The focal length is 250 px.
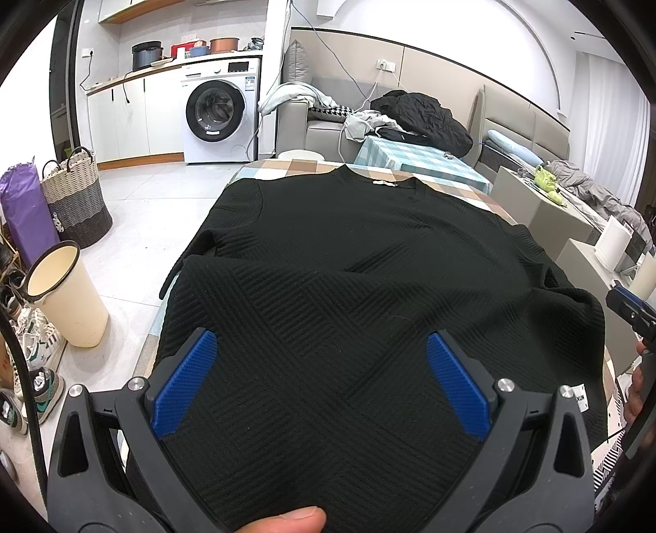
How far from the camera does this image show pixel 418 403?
0.194 meters

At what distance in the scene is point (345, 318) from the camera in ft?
0.824

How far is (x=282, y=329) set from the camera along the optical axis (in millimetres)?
230

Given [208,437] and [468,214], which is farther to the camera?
[468,214]

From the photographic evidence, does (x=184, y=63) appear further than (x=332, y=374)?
Yes

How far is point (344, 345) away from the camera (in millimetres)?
233

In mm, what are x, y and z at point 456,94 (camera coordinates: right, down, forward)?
(1557, -1862, 2125)

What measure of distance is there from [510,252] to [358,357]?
1.288 ft

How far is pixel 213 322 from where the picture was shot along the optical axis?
0.706 feet

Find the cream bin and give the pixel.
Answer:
[68,295]

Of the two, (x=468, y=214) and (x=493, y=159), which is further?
(x=493, y=159)

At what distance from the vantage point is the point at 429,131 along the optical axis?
1.556 metres

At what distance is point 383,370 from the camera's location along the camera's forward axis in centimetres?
21.7

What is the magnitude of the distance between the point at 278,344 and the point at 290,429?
0.261 feet

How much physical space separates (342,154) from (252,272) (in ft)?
5.337

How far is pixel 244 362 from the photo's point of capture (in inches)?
8.05

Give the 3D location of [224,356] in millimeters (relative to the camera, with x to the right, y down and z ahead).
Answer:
(-84, 87, 203)

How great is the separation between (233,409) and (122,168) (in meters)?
2.783
